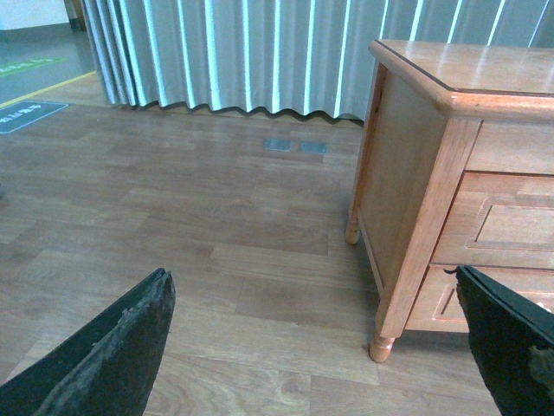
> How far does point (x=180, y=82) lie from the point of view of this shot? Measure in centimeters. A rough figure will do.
184 cm
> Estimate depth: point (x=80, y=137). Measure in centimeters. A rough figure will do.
153 cm
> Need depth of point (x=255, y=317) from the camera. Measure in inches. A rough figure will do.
29 in
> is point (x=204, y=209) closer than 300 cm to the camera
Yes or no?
yes
